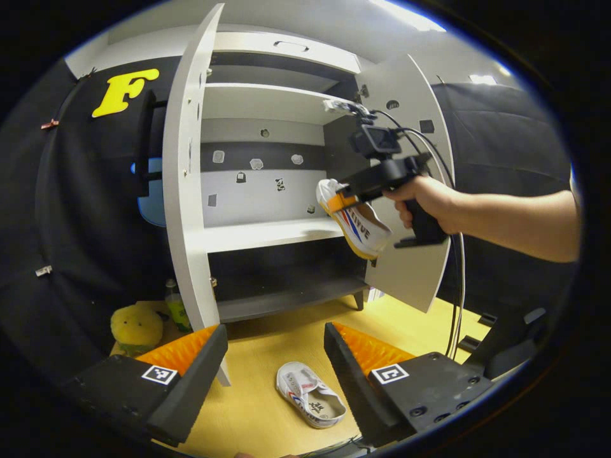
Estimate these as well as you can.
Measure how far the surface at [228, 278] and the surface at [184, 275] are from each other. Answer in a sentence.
From the surface at [228, 278] to the surface at [184, 275] it is 48.6cm.
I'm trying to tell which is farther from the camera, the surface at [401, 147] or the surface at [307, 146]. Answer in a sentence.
From the camera's viewpoint, the farther of the surface at [401, 147] and the surface at [307, 146] is the surface at [307, 146].
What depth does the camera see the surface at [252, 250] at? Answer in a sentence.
The range from the camera to the surface at [252, 250] is 67.7cm.
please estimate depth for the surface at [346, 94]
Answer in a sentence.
The distance between the lens and the surface at [346, 94] is 56.5cm.
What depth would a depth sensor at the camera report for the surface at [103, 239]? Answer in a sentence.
The range from the camera to the surface at [103, 239] is 48.7cm.
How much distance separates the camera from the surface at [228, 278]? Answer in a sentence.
The surface at [228, 278] sits 60.3cm from the camera.
